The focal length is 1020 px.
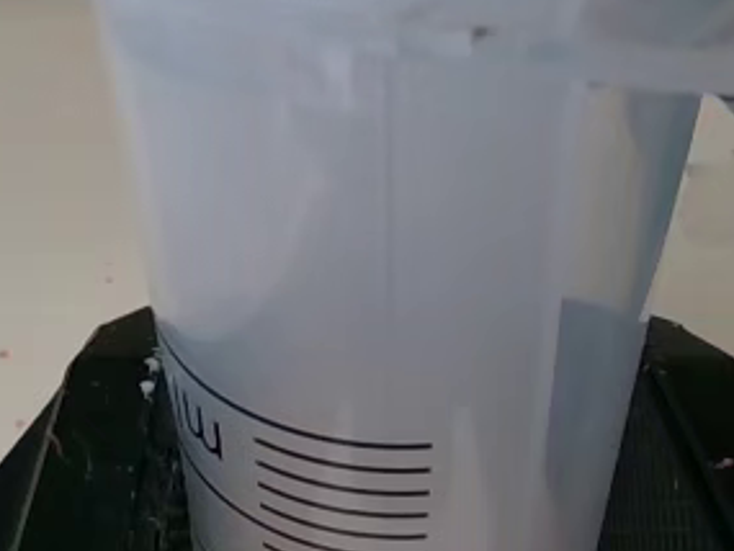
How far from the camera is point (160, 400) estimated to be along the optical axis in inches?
3.00

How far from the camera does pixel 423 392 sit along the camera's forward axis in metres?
0.065

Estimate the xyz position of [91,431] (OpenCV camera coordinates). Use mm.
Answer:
(-19, 11, 70)

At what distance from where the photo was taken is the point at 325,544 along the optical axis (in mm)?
73

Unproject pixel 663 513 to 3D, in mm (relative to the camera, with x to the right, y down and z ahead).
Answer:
(21, 17, 73)

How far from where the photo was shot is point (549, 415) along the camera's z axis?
7.0cm

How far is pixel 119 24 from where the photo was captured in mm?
62

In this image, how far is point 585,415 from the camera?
72 millimetres

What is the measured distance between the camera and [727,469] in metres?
0.069

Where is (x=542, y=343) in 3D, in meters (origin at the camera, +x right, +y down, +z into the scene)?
(0.011, 0.004, 0.066)

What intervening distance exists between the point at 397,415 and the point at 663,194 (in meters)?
0.022

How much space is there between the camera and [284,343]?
6.4 cm

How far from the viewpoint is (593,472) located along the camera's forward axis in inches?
3.03

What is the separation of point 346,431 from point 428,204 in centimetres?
1.7

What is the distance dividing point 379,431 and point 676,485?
0.069 feet
